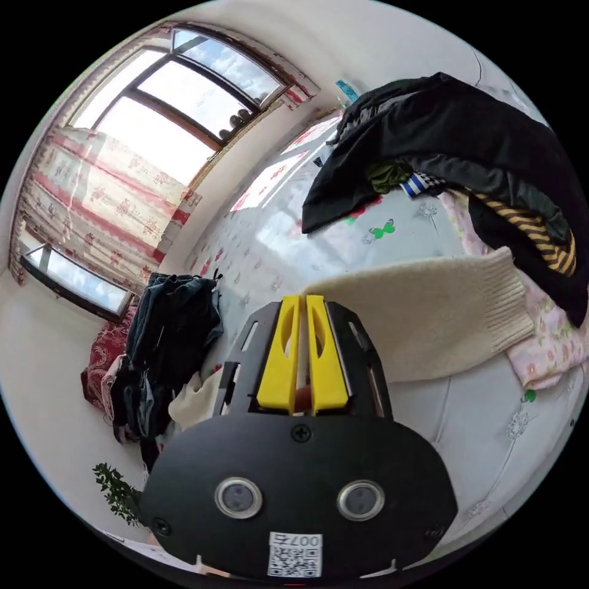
Less than 80 centimeters between the lens and point <361, 263>? Reply YES or NO. YES.
Next: point <191, 321> or point <261, 180>, which is closer to the camera? The nearer one is point <191, 321>.
Judging from the image, how far is point <361, 263> from point <211, 194> in centimetres? 191.4 centimeters or so.
